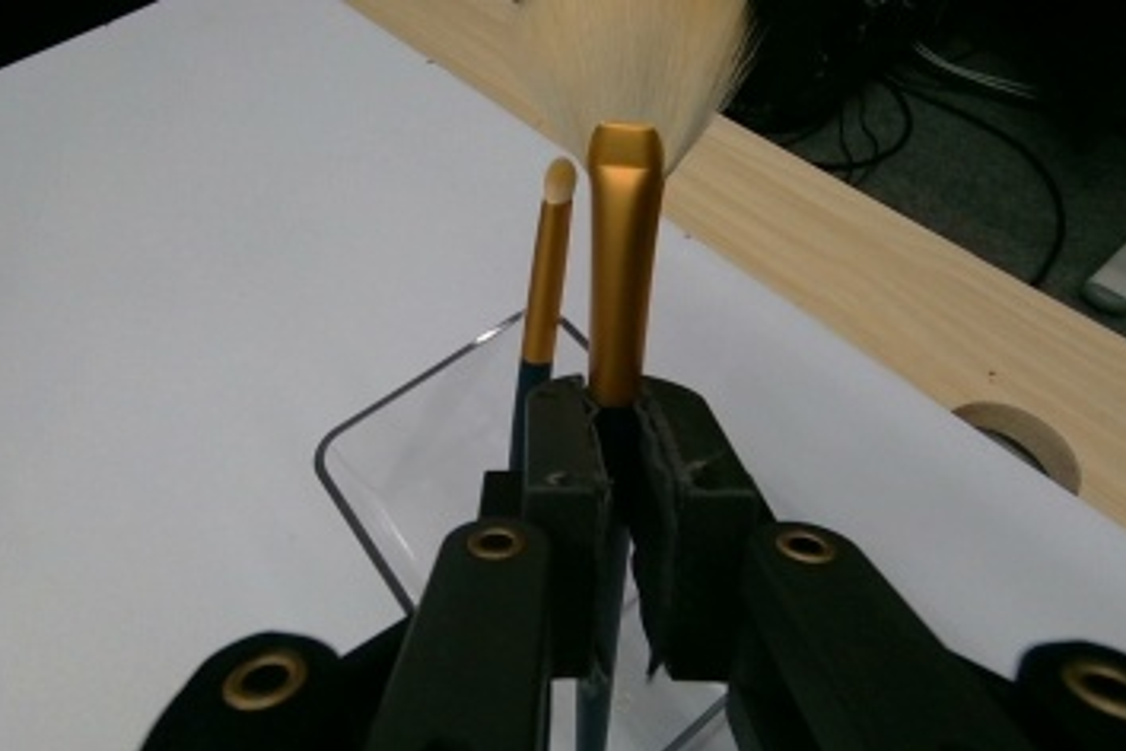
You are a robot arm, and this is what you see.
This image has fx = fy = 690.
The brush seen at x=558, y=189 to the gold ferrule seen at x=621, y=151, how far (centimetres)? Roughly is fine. 5 cm
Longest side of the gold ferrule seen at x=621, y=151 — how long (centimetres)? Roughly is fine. 4 cm
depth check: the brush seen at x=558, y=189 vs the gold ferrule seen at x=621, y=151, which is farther The brush
